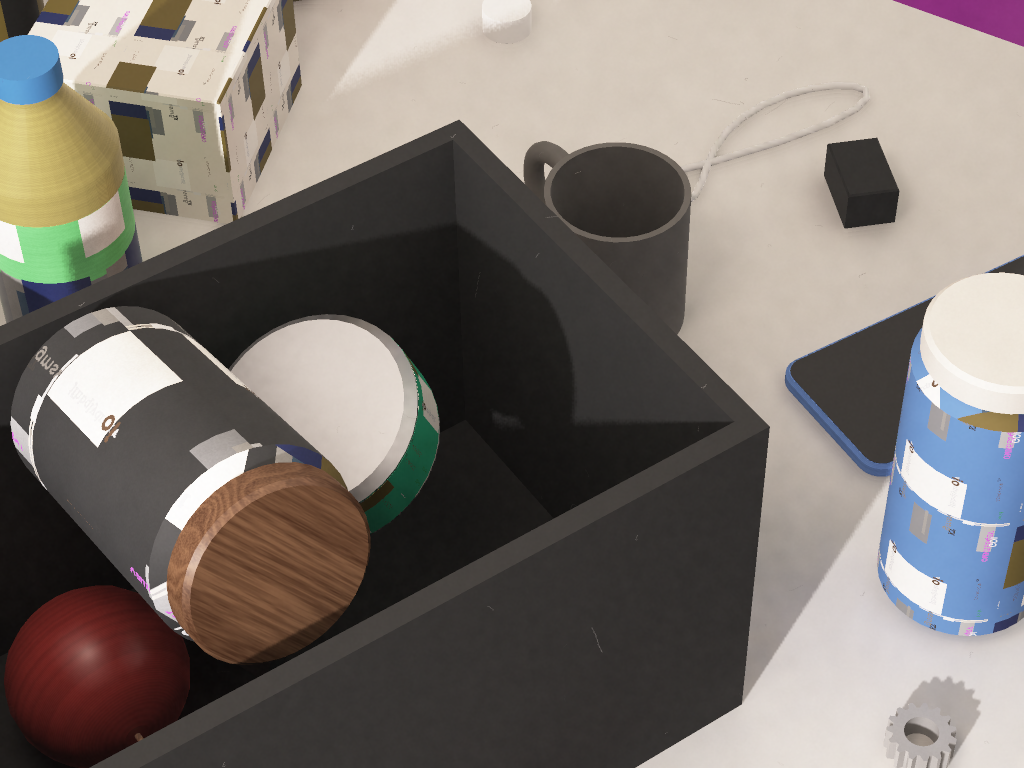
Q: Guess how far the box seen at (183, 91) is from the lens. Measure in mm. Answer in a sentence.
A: Relative to the camera, the box seen at (183, 91) sits at a depth of 1076 millimetres.
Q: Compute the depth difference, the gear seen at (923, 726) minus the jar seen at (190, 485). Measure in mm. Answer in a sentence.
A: The camera's distance to the gear seen at (923, 726) is greater than its distance to the jar seen at (190, 485) by 168 millimetres.
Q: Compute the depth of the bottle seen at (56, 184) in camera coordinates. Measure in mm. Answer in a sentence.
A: The camera is separated from the bottle seen at (56, 184) by 975 millimetres.
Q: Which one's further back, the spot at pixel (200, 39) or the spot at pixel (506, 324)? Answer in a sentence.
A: Checking the spot at pixel (200, 39) against the spot at pixel (506, 324), the farther from the camera turns out to be the spot at pixel (200, 39).
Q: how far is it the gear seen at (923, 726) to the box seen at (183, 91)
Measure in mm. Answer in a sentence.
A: A string stretched from the gear seen at (923, 726) to the box seen at (183, 91) would measure 448 millimetres.
